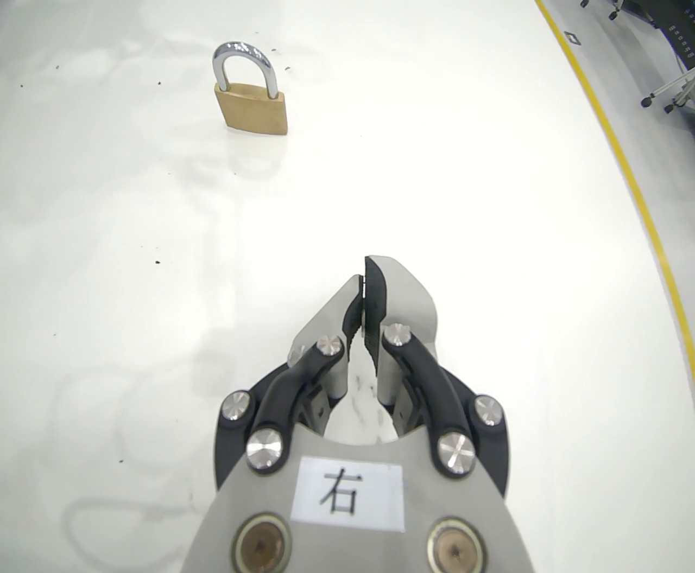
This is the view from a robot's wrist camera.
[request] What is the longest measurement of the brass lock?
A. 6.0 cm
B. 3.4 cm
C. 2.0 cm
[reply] A
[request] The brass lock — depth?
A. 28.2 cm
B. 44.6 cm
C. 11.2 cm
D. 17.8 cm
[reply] D
